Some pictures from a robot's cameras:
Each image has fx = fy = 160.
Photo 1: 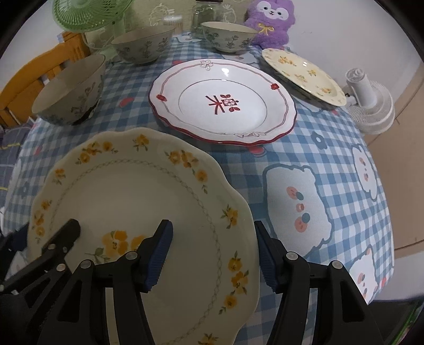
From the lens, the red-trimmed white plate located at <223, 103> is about 190 mm away.
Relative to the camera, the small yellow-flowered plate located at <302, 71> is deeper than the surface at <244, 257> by 182 mm.
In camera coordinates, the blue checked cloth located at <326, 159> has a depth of 179 mm.
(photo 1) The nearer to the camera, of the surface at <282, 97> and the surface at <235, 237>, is the surface at <235, 237>.
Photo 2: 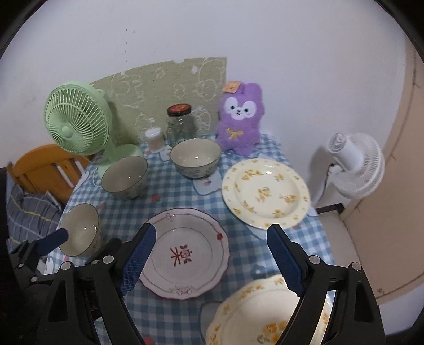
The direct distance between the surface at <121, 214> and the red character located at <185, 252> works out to 191 mm.
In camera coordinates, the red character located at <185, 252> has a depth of 280 mm.
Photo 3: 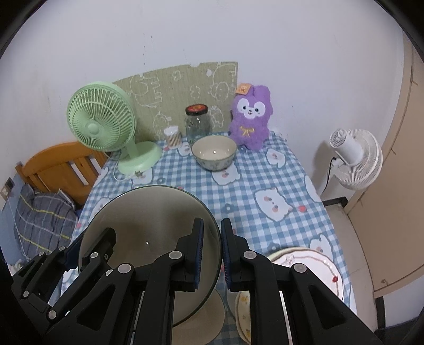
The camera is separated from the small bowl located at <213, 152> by 481 mm.
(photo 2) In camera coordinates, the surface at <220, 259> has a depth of 249 mm.
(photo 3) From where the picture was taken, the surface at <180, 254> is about 76 mm away.
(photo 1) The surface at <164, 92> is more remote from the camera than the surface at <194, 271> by 54 mm.
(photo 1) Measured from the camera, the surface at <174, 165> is 129 mm away.
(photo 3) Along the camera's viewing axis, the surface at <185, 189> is 432 mm out.
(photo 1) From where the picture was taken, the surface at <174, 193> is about 130 mm away.
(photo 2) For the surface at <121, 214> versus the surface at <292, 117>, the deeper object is the surface at <292, 117>.
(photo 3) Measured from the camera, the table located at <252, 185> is 423 mm away.
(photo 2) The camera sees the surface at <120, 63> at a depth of 341 mm.
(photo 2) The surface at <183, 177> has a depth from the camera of 427 mm.
